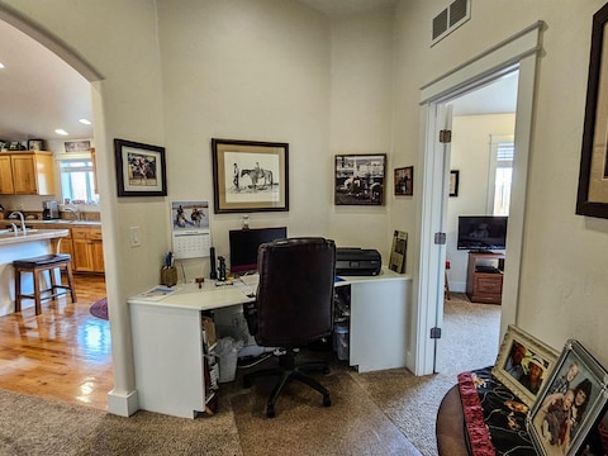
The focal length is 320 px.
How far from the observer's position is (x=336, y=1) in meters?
2.68

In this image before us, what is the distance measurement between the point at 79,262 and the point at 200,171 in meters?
4.56

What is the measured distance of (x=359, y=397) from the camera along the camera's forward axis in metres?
2.32

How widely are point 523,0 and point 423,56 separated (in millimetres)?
933

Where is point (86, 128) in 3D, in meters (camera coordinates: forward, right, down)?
(5.62, -3.73, -1.71)

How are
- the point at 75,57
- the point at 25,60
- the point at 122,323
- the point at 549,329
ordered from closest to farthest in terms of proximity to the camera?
the point at 549,329 < the point at 75,57 < the point at 122,323 < the point at 25,60

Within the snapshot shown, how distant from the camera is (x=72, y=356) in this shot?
2.98m

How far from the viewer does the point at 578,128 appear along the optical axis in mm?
1162

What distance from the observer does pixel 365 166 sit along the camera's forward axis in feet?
9.54

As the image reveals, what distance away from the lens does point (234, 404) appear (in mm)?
2282

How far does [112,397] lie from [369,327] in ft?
6.17

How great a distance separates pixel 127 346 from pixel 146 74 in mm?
1873

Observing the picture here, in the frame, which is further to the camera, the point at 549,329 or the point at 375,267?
the point at 375,267

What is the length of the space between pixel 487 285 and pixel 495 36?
3.40 meters

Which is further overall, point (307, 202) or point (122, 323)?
point (307, 202)

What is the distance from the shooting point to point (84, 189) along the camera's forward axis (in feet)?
20.5

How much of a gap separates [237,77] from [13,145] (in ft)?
19.7

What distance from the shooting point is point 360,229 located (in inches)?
118

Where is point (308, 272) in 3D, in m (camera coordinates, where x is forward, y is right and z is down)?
(2.08, 0.03, 0.29)

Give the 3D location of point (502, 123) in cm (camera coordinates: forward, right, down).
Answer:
(430, 269, -141)

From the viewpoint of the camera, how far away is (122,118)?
6.90 ft

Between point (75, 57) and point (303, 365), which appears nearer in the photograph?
point (75, 57)

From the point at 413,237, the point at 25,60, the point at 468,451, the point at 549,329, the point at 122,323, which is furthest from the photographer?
the point at 25,60
